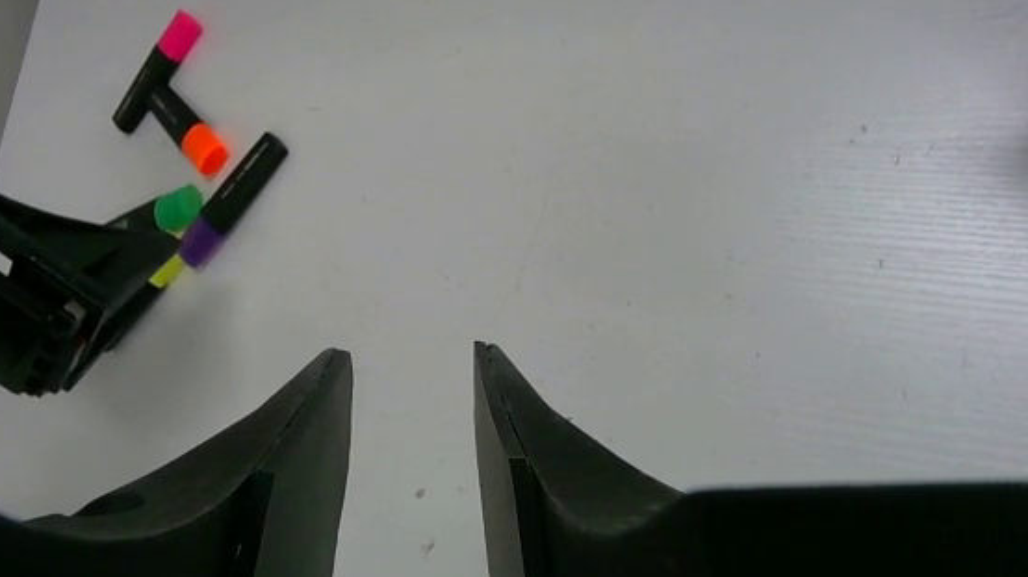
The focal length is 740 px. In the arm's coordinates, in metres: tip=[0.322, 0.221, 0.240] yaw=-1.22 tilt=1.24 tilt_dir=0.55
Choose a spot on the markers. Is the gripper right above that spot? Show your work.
Markers: pixel (179, 210)
Spot straight below the gripper: (681, 434)
Error right in the picture ≈ -0.316 m
Error up in the picture ≈ 0.168 m
Picture right, in the arm's axes = (cos(yaw), sin(yaw)) = (cos(-1.22), sin(-1.22)) = (0.344, -0.939)
Picture up, in the arm's axes = (-sin(yaw), cos(yaw)) = (0.939, 0.344)
Move = error right × picture right + error up × picture up = -0.316 × (0.344, -0.939) + 0.168 × (0.939, 0.344) = (0.049, 0.355) m
Target = tip + move = (0.322, 0.221) + (0.049, 0.355) = (0.371, 0.576) m
Length of the move = √(0.049² + 0.355²) = 0.358 m
Lined up (within 0.02 m)? 0.358 ≥ 0.02, so no
